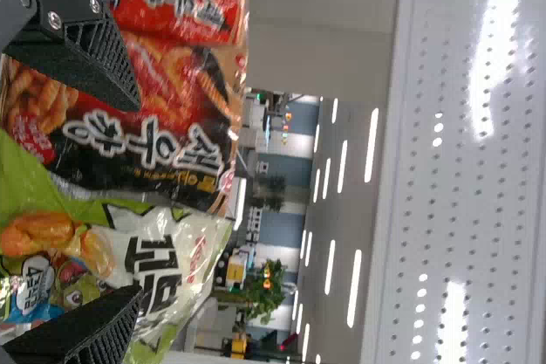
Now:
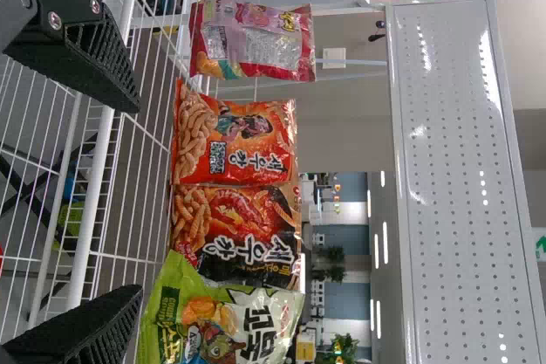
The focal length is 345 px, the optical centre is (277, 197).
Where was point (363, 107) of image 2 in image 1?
[334, 15]
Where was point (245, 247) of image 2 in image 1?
[142, 138]
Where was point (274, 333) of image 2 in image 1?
[178, 277]
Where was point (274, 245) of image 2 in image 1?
[192, 142]
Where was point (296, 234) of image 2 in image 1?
[231, 131]
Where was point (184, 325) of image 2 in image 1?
[13, 256]
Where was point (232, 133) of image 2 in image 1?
out of view
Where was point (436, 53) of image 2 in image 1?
out of view
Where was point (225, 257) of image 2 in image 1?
[106, 150]
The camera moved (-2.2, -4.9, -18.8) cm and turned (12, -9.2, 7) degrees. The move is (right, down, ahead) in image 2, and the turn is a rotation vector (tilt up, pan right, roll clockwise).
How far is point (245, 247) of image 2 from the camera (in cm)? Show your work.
In image 1: (142, 138)
Lens distortion: small
With the camera's turn undone = (142, 138) rotated by (-12, 9.2, -7) degrees = (202, 224)
Parallax in x = 202 - 245 = -43 px
Pixels from centre = 202 - 277 = -75 px
Depth = (focal length · move right - pixels from centre · move ahead) / parallax = (345 · (-2.2) - (-75) · (-18.8)) / (-43) = (-759 - 1410) / (-43) = -2169 / (-43) = 50.4 cm
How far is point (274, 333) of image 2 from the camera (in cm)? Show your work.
In image 1: (178, 277)
Lens distortion: small
With the camera's turn undone = (178, 277) rotated by (-12, 9.2, -7) degrees = (246, 363)
Parallax in y = 363 - 333 = 30 px
Pixels from centre = 363 - 197 = 166 px
Depth = (focal length · move down - pixels from centre · move ahead) / parallax = (345 · (-4.9) - 166 · (-18.8)) / 30 = (-1690.5 - (-3120.8)) / 30 = 1430.3 / 30 = 47.7 cm
